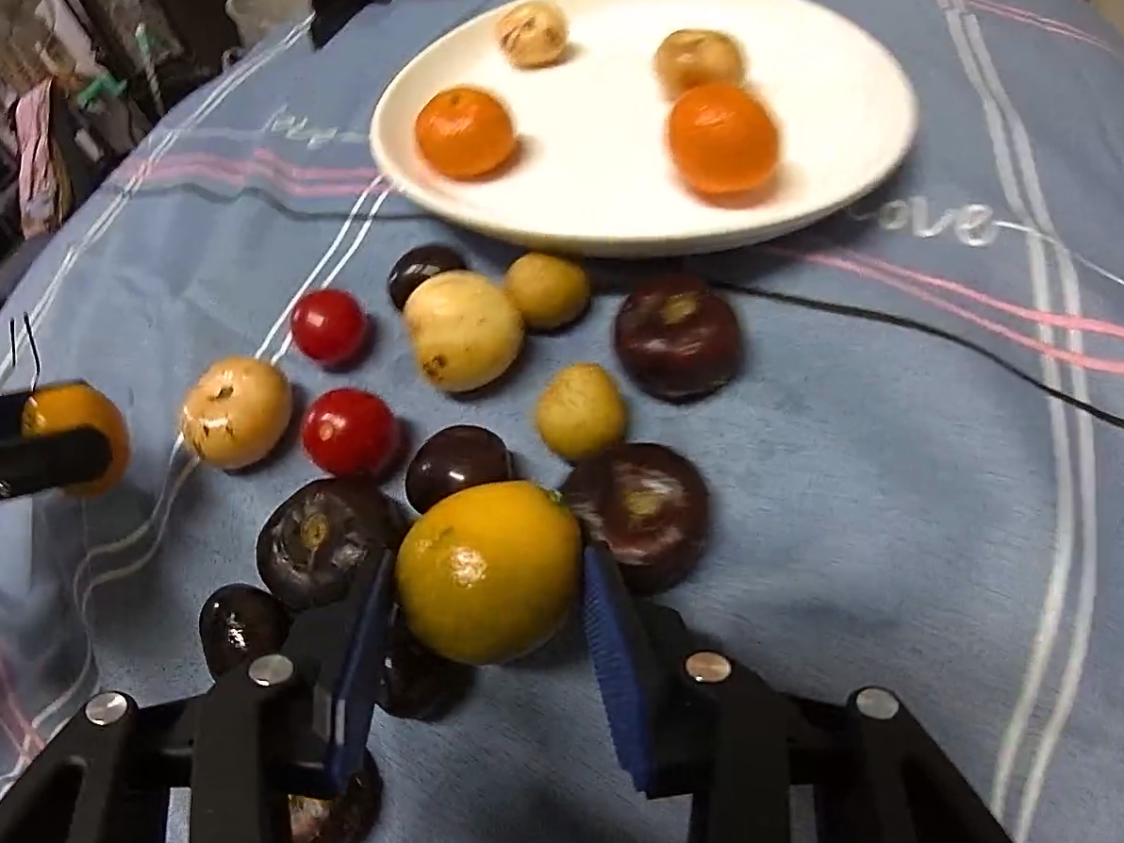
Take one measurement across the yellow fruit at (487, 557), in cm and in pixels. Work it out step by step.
Real size ≈ 3.7 cm
Endpoints: (476, 485), (505, 662)
Size in pixels = √((505 - 476)² + (662 - 485)²) = 179 px
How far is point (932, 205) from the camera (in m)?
0.17
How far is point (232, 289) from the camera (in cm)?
27.0
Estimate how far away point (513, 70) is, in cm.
29.8
